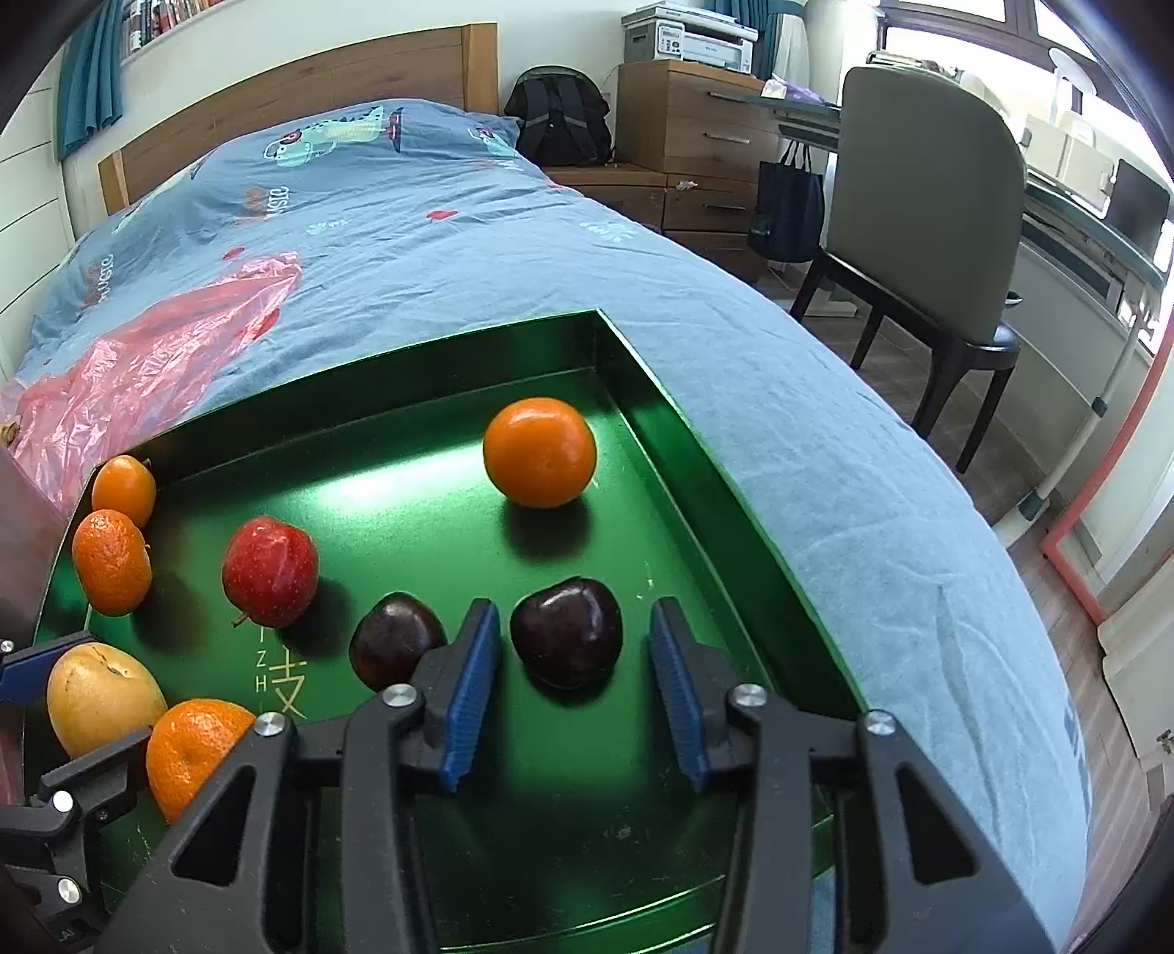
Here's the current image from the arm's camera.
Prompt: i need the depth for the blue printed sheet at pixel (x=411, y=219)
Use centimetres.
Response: ~47.7 centimetres

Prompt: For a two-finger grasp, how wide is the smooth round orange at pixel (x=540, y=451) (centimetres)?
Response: ~3.6 centimetres

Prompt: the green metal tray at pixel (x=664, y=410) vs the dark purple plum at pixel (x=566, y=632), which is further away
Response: The green metal tray

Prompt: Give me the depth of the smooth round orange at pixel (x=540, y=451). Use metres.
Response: ~0.135 metres

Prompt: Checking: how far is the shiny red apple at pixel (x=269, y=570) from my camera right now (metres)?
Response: ~0.112 metres

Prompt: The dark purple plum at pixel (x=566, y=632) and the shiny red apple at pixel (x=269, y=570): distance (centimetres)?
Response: ~9.0 centimetres

